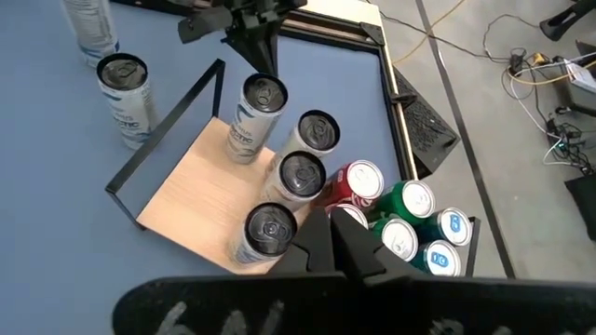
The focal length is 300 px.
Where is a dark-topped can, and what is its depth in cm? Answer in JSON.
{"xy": [259, 245], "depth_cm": 27.8}
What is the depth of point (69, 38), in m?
0.504
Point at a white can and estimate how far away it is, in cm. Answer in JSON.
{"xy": [84, 22], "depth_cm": 40.5}
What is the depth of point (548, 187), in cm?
214.1
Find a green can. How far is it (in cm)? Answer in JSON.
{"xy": [406, 200], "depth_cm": 39.2}
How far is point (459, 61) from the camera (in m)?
2.379
